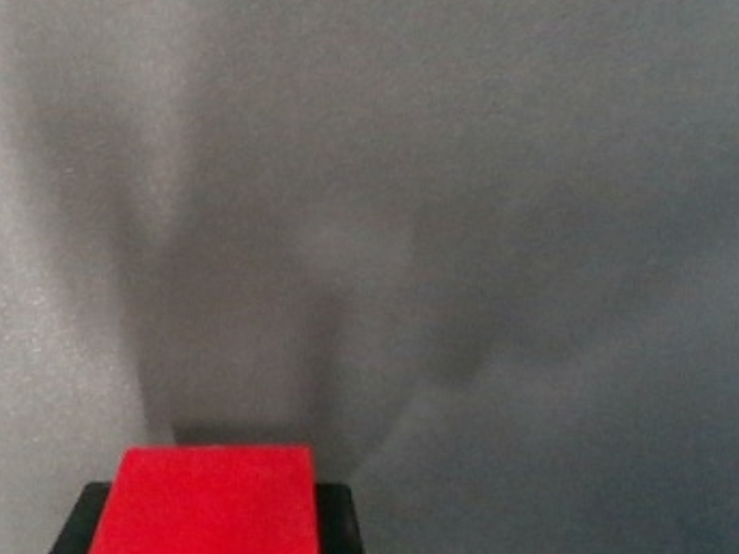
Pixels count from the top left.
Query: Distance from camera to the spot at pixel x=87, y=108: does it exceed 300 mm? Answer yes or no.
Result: No
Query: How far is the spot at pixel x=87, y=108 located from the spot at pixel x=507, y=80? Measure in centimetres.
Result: 7.6 cm
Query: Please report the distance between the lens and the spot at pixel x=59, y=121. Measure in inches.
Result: 5.8 in
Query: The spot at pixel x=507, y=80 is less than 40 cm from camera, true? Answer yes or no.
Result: Yes
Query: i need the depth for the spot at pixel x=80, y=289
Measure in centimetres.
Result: 15.9 cm
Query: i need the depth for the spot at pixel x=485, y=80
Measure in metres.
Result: 0.152 m
